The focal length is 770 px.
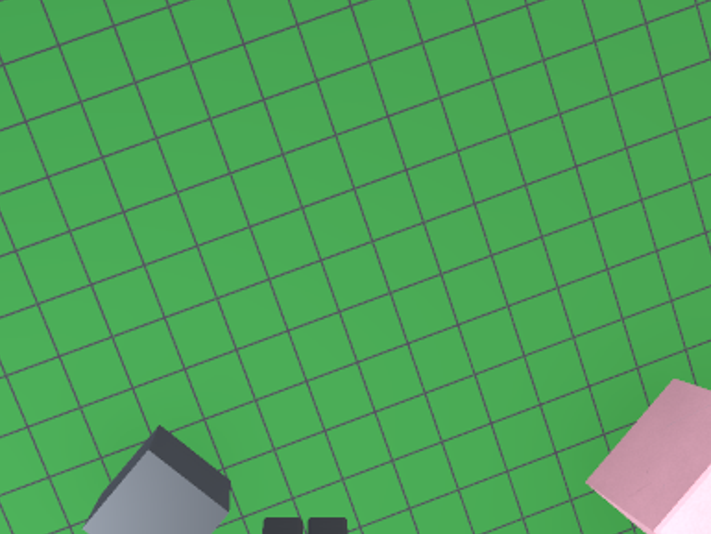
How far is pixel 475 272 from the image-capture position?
0.234 m

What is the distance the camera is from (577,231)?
0.781 ft

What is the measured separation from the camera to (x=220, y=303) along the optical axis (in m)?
0.223

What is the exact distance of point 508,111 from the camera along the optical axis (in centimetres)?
23.3

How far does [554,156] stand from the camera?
0.236m

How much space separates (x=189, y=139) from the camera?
220 mm

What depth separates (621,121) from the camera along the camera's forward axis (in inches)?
9.39

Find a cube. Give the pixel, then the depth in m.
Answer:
(161, 507), 0.196 m

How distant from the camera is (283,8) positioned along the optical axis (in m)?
0.223
